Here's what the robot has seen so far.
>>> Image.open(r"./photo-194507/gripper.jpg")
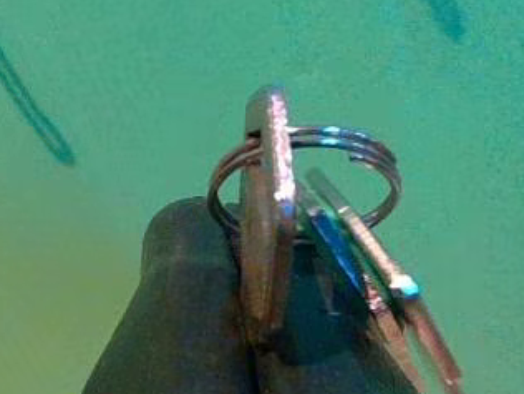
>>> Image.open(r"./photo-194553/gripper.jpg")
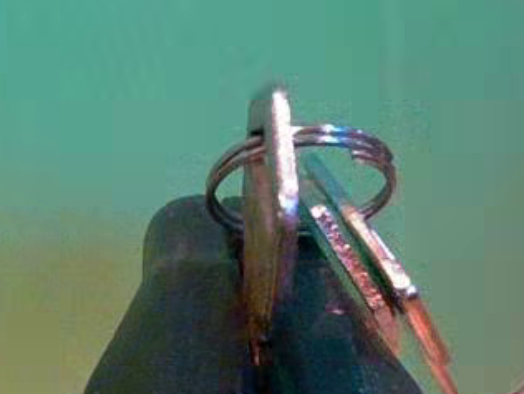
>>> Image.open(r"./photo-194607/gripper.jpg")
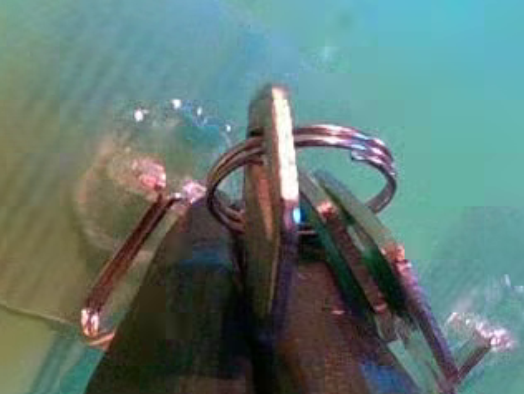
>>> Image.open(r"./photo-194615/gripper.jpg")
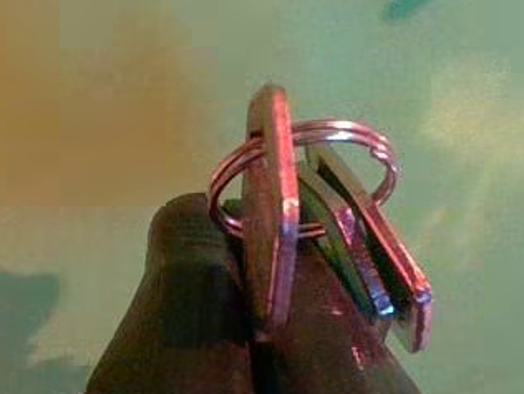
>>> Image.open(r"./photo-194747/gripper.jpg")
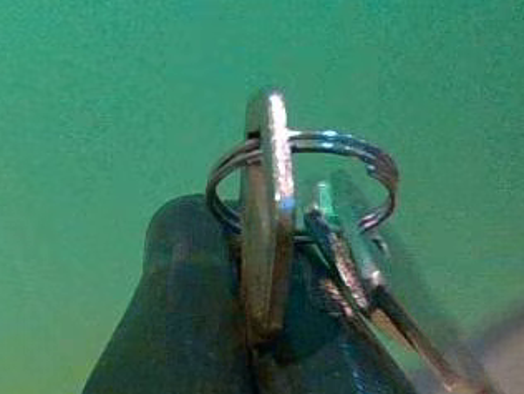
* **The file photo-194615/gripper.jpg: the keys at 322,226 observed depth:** 8.5 centimeters
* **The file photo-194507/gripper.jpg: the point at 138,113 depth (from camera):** 15.5 centimeters
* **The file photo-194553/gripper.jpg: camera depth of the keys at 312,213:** 8.1 centimeters
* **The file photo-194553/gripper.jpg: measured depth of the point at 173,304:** 7.0 centimeters
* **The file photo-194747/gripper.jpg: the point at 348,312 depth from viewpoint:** 7.4 centimeters
